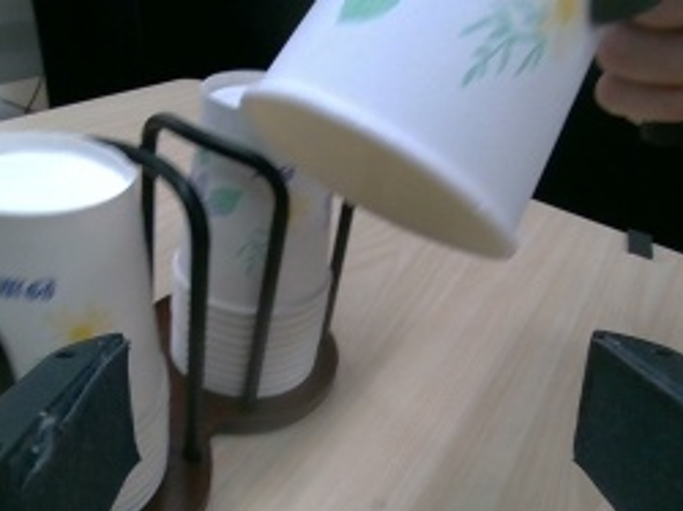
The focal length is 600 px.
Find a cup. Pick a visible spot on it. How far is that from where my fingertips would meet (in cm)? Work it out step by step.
Where the fingertips would meet: pixel (348, 367), depth ≈ 11.4 cm
Cup: pixel (411, 97), depth ≈ 10.8 cm
Forward = object depth - fingertip depth = 10.8 - 11.4 = -0.6 cm
Right of the fingertips ≈ 1.1 cm
Down from the fingertips ≈ -5.0 cm
Total distance = sqrt(forward^2 + right^2 + down^2) = sqrt((-0.6)^2 + 1.1^2 + (-5.0)^2) = 5.2 cm
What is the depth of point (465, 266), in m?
0.44
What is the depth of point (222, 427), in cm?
26.9
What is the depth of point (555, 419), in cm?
32.2
